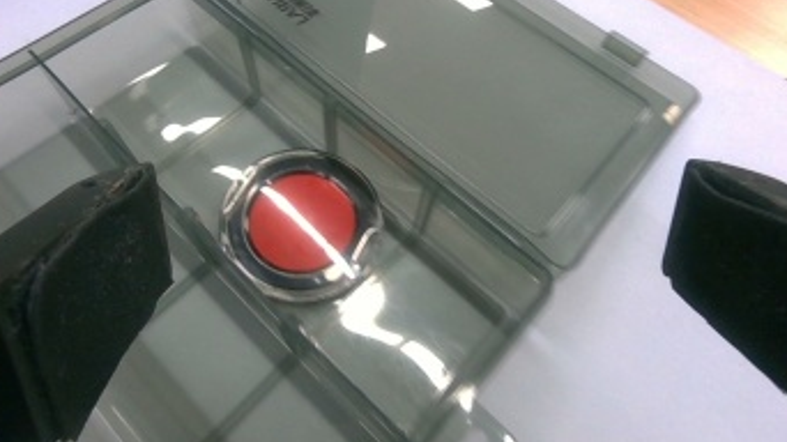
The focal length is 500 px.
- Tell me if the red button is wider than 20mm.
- yes
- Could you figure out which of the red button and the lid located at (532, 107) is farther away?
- The lid, by depth.
